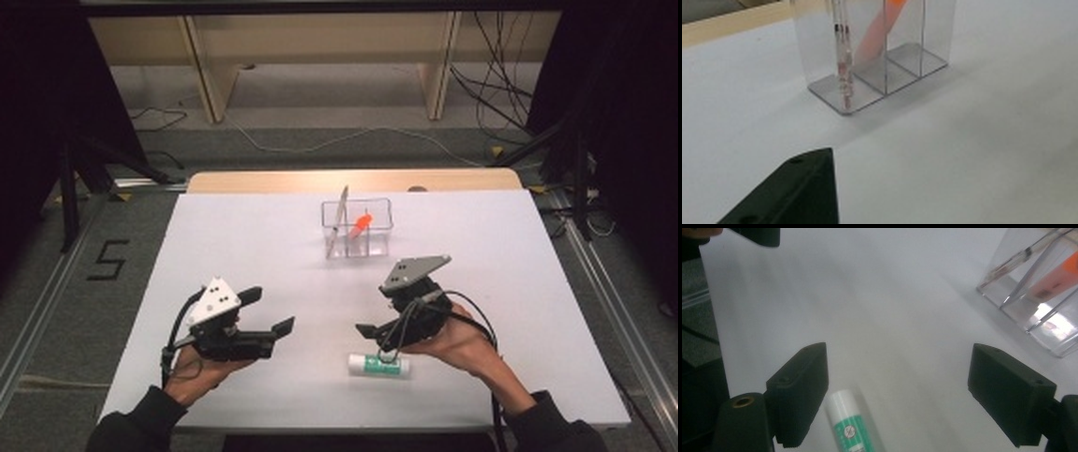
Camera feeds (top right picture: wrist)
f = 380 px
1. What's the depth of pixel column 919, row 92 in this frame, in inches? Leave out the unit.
13.2
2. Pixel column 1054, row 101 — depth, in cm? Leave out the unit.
32.2
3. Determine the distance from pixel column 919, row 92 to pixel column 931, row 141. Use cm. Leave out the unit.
6.4
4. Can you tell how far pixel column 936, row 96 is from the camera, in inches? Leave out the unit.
13.0
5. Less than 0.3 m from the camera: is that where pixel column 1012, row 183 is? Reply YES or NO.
YES.
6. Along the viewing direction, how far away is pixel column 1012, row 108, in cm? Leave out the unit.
31.5
